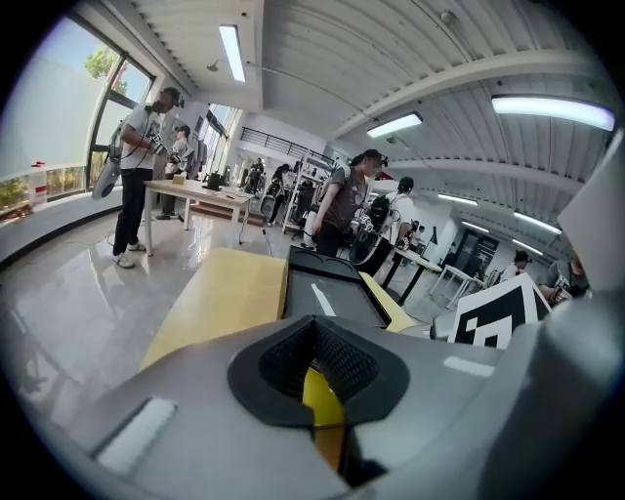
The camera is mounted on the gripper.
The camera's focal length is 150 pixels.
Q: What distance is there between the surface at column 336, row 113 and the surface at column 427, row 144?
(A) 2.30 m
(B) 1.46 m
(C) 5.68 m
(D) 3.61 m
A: C
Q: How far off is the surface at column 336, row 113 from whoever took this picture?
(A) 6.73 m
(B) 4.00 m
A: A
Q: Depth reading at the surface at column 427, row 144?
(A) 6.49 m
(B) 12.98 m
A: A
